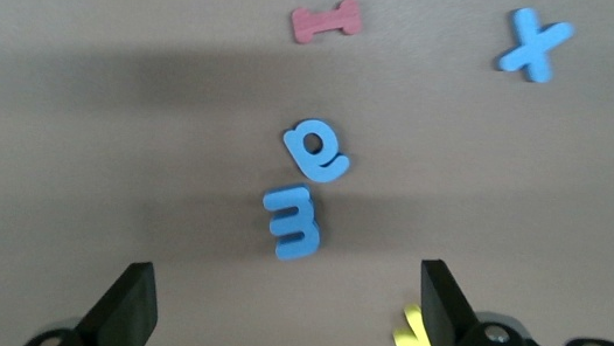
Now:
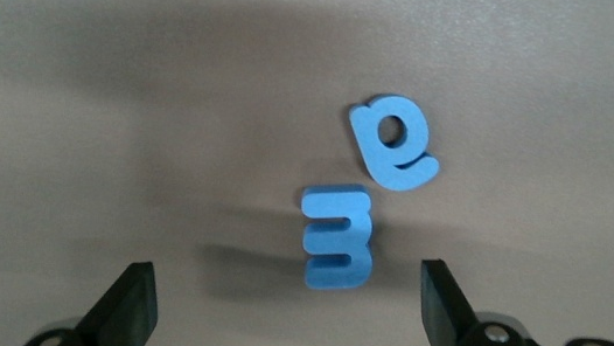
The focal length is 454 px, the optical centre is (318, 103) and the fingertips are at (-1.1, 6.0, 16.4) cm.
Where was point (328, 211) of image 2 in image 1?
[282, 204]
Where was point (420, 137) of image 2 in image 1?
[332, 144]
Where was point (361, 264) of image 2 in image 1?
[312, 236]
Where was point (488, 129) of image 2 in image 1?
[379, 130]
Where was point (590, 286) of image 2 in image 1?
[478, 225]
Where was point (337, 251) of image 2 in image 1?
[294, 230]
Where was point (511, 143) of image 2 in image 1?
[397, 136]
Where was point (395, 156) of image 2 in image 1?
[318, 159]
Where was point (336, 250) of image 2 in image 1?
[293, 230]
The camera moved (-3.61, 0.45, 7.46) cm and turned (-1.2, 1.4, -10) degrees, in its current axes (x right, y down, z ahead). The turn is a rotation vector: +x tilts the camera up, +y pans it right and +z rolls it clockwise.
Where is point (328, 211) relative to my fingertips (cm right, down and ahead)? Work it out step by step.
Same point in image 1: (282, 204)
Lens distortion: small
With the camera's turn undone = (282, 204) rotated by (1.2, -1.4, 10) degrees = (255, 186)
Disparity in x = 255 - 328 = -73 px
Pixels from centre = 255 - 318 = -63 px
Depth = (focal length × move right - pixels from centre × move ahead) / disparity = (454 × (-3.61) - (-63) × 7.46) / (-73) = (-1638.94 - (-469.98)) / (-73) = -1168.96 / (-73) = 16.0 cm
Right of the camera = (x - centre x) × depth / focal length = (328 - 318) × 16.0 / 454 = 0.4 cm
Down from the camera = (y - centre y) × depth / focal length = (211 - 103) × 16.0 / 454 = 3.8 cm
From the fingertips = (right, down, depth) - fingertips = (0.4, 3.8, 16.0) - (-1.1, 6.0, 16.4) = (1.5, -2.2, -0.4) cm
Between the fingers? no
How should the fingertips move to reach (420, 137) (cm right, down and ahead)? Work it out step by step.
Same point in image 1: (332, 144)
Lens distortion: small
With the camera's turn undone = (332, 144) rotated by (1.2, -1.4, 10) degrees = (314, 135)
Disparity in x = 314 - 420 = -106 px
Pixels from centre = 314 - 318 = -4 px
Depth = (focal length × move right - pixels from centre × move ahead) / disparity = (454 × (-3.61) - (-4) × 7.46) / (-106) = (-1638.94 - (-29.84)) / (-106) = -1609.1 / (-106) = 15.2 cm
Right of the camera = (x - centre x) × depth / focal length = (420 - 318) × 15.2 / 454 = 3.4 cm
Down from the camera = (y - centre y) × depth / focal length = (137 - 103) × 15.2 / 454 = 1.1 cm
From the fingertips = (right, down, depth) - fingertips = (3.4, 1.1, 15.2) - (-1.1, 6.0, 16.4) = (4.5, -4.9, -1.2) cm
Between the fingers? no
